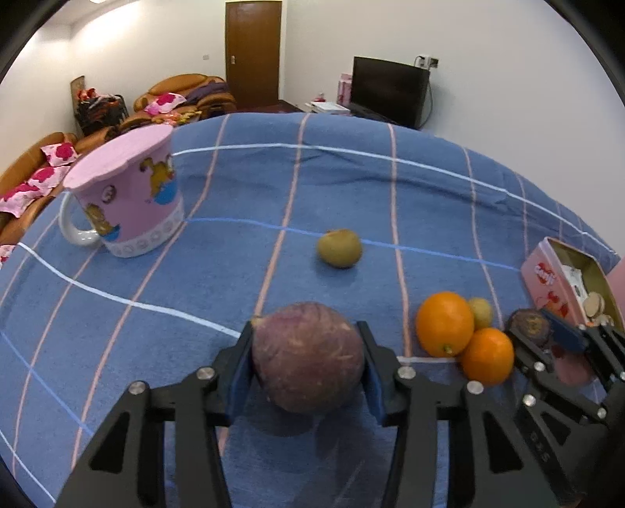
**Question:** Which one's nearer, pixel column 321, row 375 or pixel column 350, row 84?
**Answer:** pixel column 321, row 375

**Question:** Do you think pixel column 395, row 194 or pixel column 143, row 335 is closer to the camera?
**Answer:** pixel column 143, row 335

**Question:** Along the viewing direction, how far away is pixel column 298, row 462, in cm?
**Answer:** 8.4 centimetres

**Question:** In this picture, how far from the camera is pixel column 481, row 338, in cm?
**Answer:** 10.4 centimetres

**Question:** How far off is pixel column 236, row 172 from whoever took this picture, in cm?
**Answer:** 21.7 centimetres

**Question:** Taking depth into account, what's the distance between pixel column 395, row 194 and pixel column 143, row 335, in cm?
**Answer:** 22.6 centimetres

